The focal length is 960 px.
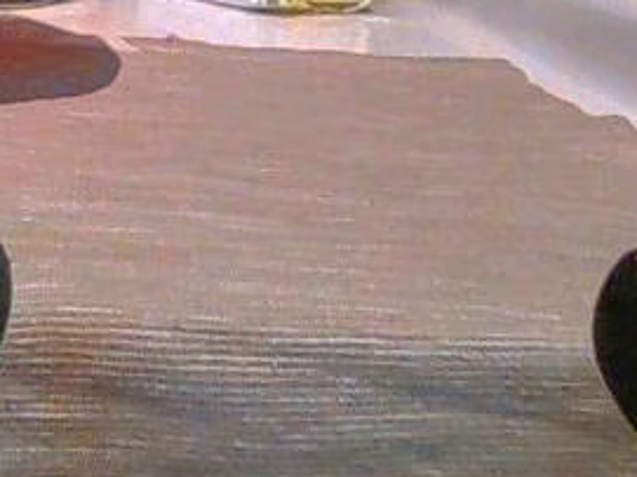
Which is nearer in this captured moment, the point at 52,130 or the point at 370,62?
the point at 52,130

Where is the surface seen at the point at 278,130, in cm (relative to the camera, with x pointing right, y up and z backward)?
(-1.0, 2.7, -24.0)

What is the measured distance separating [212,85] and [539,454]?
0.547 feet

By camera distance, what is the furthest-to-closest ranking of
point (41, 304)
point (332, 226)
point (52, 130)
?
1. point (52, 130)
2. point (332, 226)
3. point (41, 304)

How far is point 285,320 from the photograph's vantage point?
14.1 cm

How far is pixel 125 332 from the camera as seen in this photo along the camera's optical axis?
13.6 centimetres

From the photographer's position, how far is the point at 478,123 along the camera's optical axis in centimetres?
26.8

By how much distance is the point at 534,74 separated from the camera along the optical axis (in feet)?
1.103

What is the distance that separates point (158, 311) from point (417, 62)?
223 millimetres

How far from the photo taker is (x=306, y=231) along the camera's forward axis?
174 mm

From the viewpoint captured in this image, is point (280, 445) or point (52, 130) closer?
point (280, 445)

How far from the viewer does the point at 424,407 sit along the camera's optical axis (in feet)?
0.474

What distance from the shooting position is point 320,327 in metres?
0.141

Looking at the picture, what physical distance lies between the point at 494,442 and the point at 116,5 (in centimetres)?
32.5

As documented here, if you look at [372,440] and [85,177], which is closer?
[372,440]

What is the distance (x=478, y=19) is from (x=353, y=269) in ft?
0.981

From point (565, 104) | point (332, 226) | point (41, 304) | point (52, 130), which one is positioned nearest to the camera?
point (41, 304)

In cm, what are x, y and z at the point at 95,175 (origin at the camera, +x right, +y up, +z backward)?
(-4.6, 1.3, -19.2)

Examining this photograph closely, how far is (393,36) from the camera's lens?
40.8cm

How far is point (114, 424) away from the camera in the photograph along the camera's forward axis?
0.139m

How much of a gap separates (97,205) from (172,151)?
0.135ft

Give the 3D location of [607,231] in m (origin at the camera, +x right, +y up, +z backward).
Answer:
(0.056, 0.001, -0.191)
